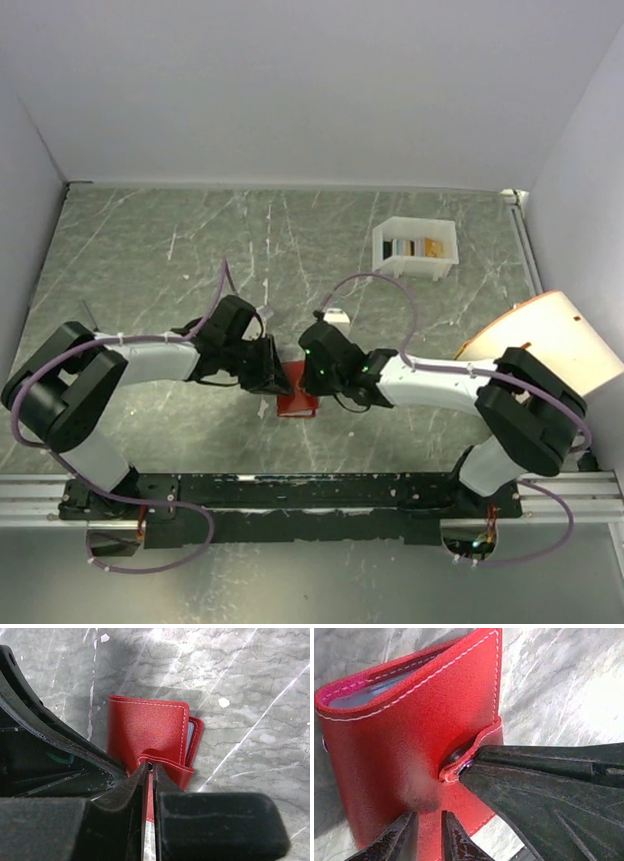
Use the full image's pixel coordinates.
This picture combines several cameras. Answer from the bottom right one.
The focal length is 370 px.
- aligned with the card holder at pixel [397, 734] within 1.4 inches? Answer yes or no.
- No
